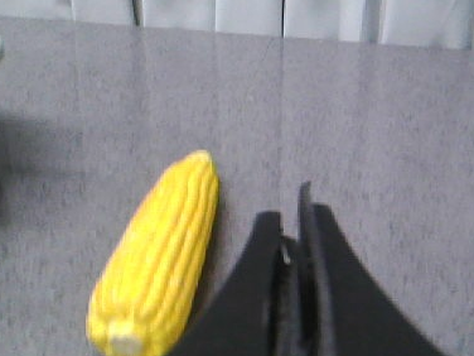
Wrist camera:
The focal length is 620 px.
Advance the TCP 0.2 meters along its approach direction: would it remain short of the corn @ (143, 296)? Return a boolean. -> false
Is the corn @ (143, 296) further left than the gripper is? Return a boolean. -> true
